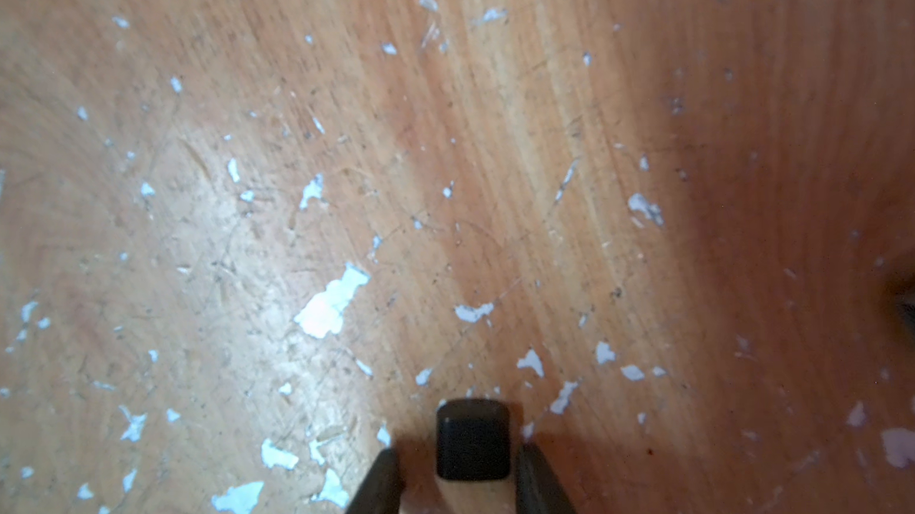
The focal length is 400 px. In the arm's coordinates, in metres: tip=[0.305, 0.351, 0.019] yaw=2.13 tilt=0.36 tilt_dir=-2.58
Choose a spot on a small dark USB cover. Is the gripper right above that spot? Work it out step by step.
Small dark USB cover: pixel (473, 439)
Where the gripper would land: (463, 470)
Offset right in the picture ≈ 0.002 m
Offset up in the picture ≈ 0.008 m
Picture right, in the arm's axes = (cos(yaw), sin(yaw)) = (cos(2.13), sin(2.13)) = (-0.531, 0.848)
Picture up, in the arm's axes = (-sin(yaw), cos(yaw)) = (-0.848, -0.531)
Move = offset right * picture right + offset up * picture up = 0.002 * (-0.531, 0.848) + 0.008 * (-0.848, -0.531) = (-0.008, -0.003) m
Goal = tip + move = (0.305, 0.351) + (-0.008, -0.003) = (0.297, 0.348) m
Length of the move = sqrt((-0.008)^2 + (-0.003)^2) = 0.009 m
Lined up (within 0.02 m)? 0.009 < 0.02, so yes
